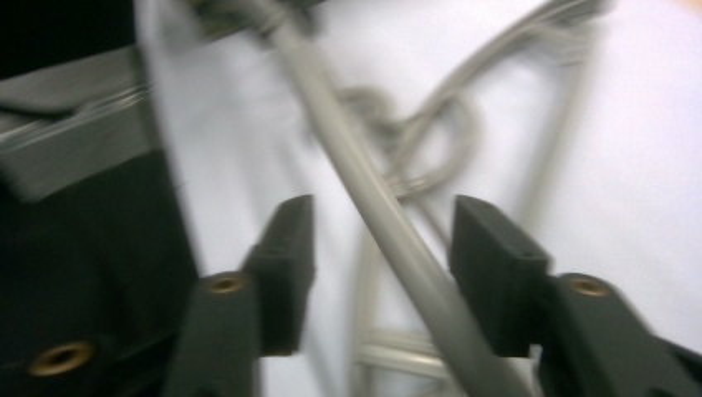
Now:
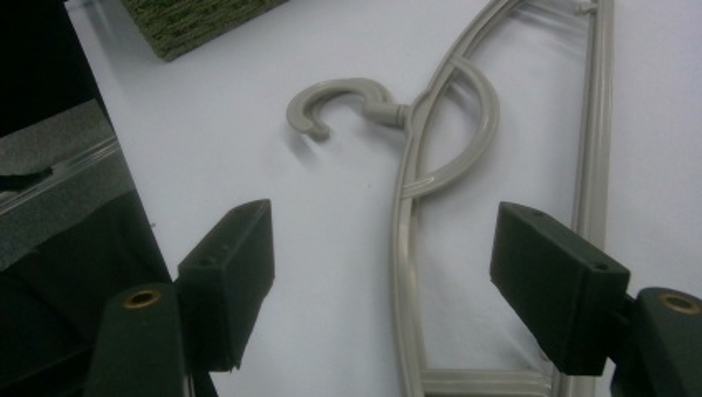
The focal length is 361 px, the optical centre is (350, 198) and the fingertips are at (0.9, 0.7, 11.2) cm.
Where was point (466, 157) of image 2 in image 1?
[445, 170]
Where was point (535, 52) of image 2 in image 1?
[522, 89]
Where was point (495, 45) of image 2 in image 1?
[490, 78]
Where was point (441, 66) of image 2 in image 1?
[439, 92]
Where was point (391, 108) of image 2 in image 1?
[390, 122]
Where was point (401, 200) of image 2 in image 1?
[384, 199]
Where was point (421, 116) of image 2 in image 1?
[415, 131]
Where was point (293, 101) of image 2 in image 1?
[310, 105]
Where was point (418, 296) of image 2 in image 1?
[379, 279]
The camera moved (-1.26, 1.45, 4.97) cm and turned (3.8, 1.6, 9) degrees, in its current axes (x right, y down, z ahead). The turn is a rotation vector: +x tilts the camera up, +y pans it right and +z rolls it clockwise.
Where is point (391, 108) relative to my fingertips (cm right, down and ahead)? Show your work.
Same point in image 1: (390, 122)
Lens distortion: small
Corrected for the turn = (390, 122) rotated by (-3.8, -1.6, -9) degrees = (369, 142)
Parallax in y = 142 − 108 = 34 px
Pixels from centre = 142 − 198 = -56 px
Depth = (focal length × move down − pixels from centre × move ahead) ÷ parallax = (361 × 1.45 − (-56) × 4.97) ÷ 34 = (523.45 − (-278.32)) ÷ 34 = 801.77 ÷ 34 = 23.6 cm
Right of the camera = (x − centre x) × depth ÷ focal length = (391 − 350) × 23.6 ÷ 361 = 2.7 cm
Down from the camera = (y − centre y) × depth ÷ focal length = (108 − 198) × 23.6 ÷ 361 = -5.9 cm
From the fingertips = (right, down, depth) − fingertips = (2.7, -5.9, 23.6) − (0.9, 0.7, 11.2) = (1.8, -6.6, 12.4) cm
Would the fingertips close on that exact spot? no
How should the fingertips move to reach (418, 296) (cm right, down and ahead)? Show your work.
Same point in image 1: (379, 279)
Lens distortion: small
Corrected for the turn = (379, 279) rotated by (-3.8, -1.6, -9) degrees = (384, 299)
Parallax in x = 384 − 418 = -34 px
Pixels from centre = 384 − 350 = 34 px
Depth = (focal length × move right − pixels from centre × move ahead) ÷ parallax = (361 × (-1.26) − 34 × 4.97) ÷ (-34) = (-454.86 − 168.98) ÷ (-34) = -623.84 ÷ (-34) = 18.3 cm
Right of the camera = (x − centre x) × depth ÷ focal length = (418 − 350) × 18.3 ÷ 361 = 3.4 cm
Down from the camera = (y − centre y) × depth ÷ focal length = (296 − 198) × 18.3 ÷ 361 = 5.0 cm
From the fingertips = (right, down, depth) − fingertips = (3.4, 5.0, 18.3) − (0.9, 0.7, 11.2) = (2.5, 4.3, 7.1) cm
Would the fingertips close on that exact spot? no
